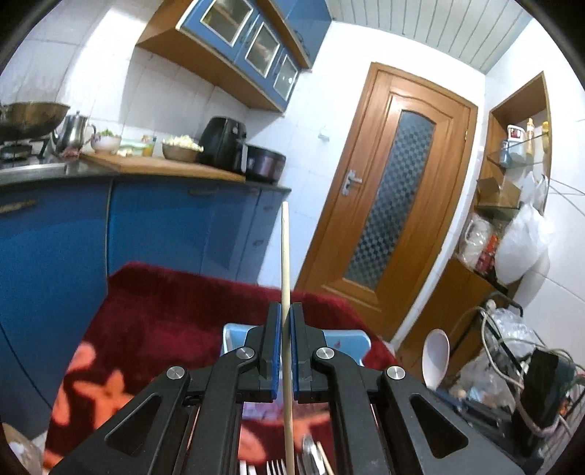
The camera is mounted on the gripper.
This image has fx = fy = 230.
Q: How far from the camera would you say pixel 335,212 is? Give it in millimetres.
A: Looks like 1482 millimetres.
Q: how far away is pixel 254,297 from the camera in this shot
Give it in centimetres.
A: The depth is 49.4 centimetres.
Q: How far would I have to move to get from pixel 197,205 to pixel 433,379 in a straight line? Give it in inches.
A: I'd say 32.0 inches.
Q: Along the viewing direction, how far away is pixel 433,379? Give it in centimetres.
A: 15.8 centimetres or so.
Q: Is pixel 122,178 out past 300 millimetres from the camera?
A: Yes
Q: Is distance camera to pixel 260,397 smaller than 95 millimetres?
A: Yes
